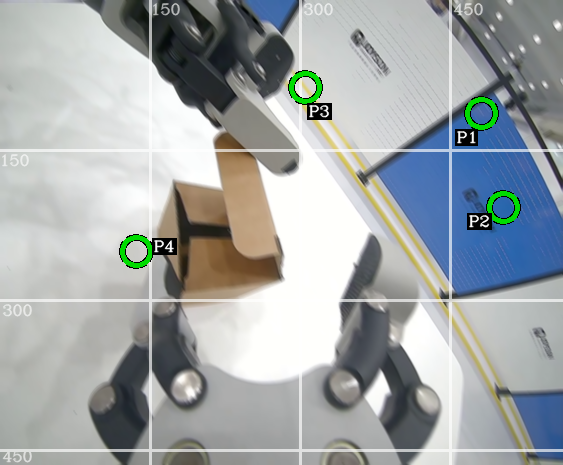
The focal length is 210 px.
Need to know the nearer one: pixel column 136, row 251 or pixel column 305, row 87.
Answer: Pixel column 136, row 251.
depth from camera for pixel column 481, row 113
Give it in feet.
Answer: 4.4 feet.
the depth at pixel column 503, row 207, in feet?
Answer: 4.7 feet.
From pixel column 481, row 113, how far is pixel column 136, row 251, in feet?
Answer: 6.9 feet.
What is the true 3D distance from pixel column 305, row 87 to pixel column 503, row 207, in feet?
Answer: 6.5 feet.
